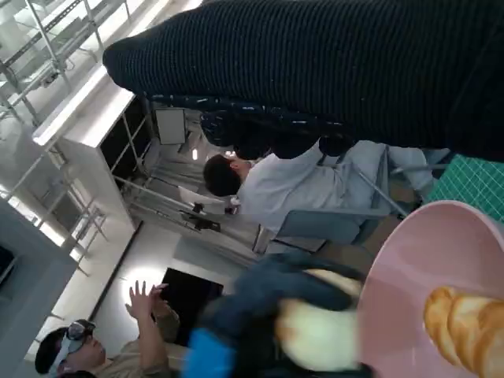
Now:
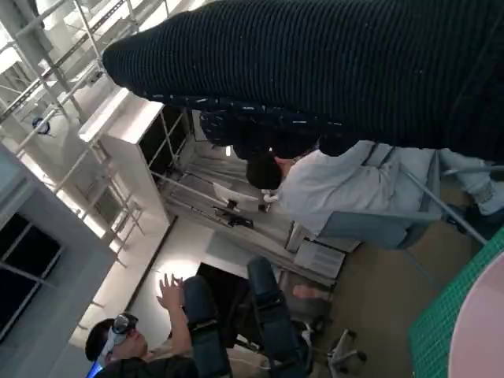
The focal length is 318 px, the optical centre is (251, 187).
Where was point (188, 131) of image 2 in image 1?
[153, 134]
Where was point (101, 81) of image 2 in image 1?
[57, 82]
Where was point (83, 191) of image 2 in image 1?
[39, 198]
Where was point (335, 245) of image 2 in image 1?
[300, 245]
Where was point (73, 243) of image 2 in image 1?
[29, 253]
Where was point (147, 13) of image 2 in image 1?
[106, 14]
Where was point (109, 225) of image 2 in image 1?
[69, 232]
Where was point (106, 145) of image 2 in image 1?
[64, 149]
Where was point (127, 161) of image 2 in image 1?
[88, 165]
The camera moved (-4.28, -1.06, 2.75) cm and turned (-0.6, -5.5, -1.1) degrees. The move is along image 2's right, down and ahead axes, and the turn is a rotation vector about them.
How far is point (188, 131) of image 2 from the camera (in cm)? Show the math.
Same point in image 1: (153, 134)
Lens distortion: small
Corrected for the turn = (153, 134) rotated by (0.6, 5.5, 1.1) degrees = (186, 130)
Shift in x = 186 − 188 = -2 px, too small to triangulate
Estimated depth ≈ 532.1 cm
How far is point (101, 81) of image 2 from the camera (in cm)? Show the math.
Same point in image 1: (57, 82)
Lens distortion: small
Corrected for the turn = (57, 82) rotated by (0.6, 5.5, 1.1) degrees = (98, 81)
Shift in x = 98 − 101 = -3 px, too small to triangulate
Estimated depth ≈ 300.7 cm
